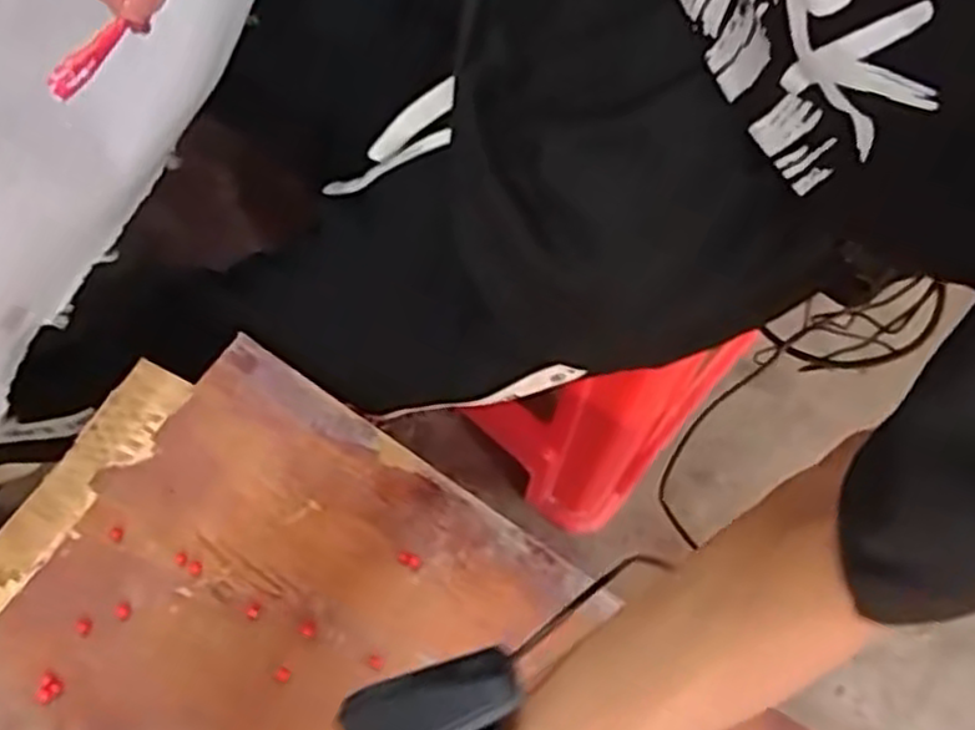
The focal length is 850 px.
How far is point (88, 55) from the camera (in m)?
0.263
